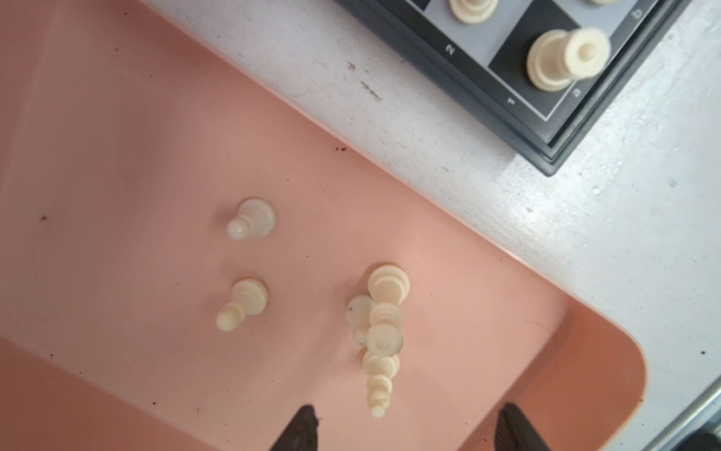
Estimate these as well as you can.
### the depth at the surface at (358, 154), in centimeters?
15.3 centimeters.

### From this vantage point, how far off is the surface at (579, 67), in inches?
3.7 inches.

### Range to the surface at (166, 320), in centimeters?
18.7 centimeters.

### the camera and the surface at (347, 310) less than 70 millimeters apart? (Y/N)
N.

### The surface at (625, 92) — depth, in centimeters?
13.4 centimeters.

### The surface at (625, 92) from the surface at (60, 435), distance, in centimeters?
28.5 centimeters.

